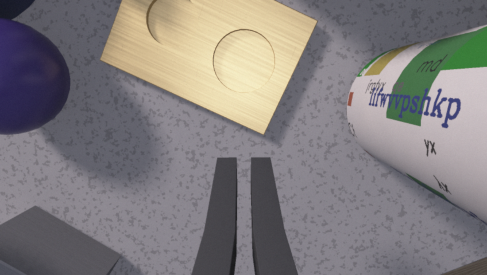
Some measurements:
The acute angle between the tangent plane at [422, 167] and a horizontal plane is 90 deg.
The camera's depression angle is 81 deg.
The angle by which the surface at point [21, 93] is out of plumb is 40 deg.
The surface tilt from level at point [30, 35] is 77 deg.
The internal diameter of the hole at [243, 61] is 3 cm.
